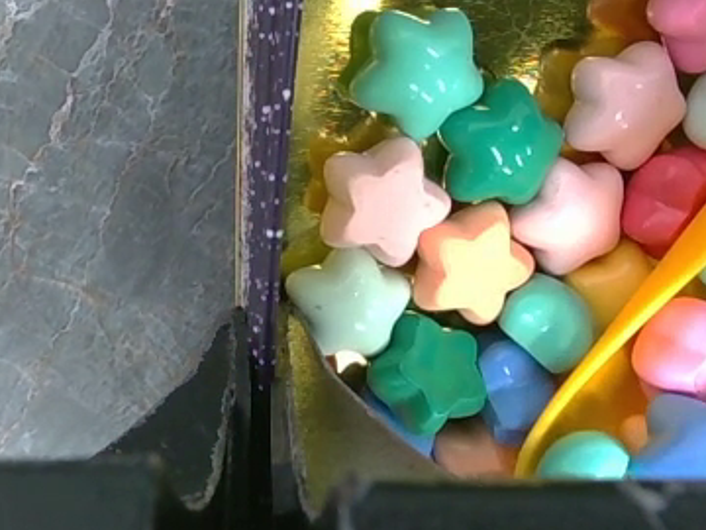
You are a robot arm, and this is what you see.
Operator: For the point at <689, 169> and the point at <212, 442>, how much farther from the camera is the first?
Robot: About 0.067 metres
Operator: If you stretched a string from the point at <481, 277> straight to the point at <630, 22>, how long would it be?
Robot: About 0.061 metres
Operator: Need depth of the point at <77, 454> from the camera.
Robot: About 0.203 metres
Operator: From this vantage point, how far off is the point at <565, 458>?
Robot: About 0.149 metres
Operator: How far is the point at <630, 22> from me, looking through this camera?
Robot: About 0.159 metres
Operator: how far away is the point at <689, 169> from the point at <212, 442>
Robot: About 0.110 metres
